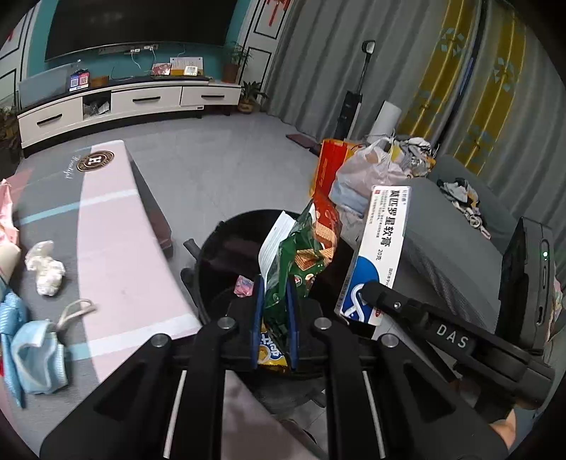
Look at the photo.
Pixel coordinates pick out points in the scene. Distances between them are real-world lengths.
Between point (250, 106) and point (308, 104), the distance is 0.6 m.
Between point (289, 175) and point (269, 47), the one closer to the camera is point (289, 175).
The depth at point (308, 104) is 2.0 m.
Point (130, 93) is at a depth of 1.1 m.
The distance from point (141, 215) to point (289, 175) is 1.2 m.
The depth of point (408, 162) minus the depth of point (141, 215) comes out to 0.7 m.
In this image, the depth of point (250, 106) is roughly 2.1 m.
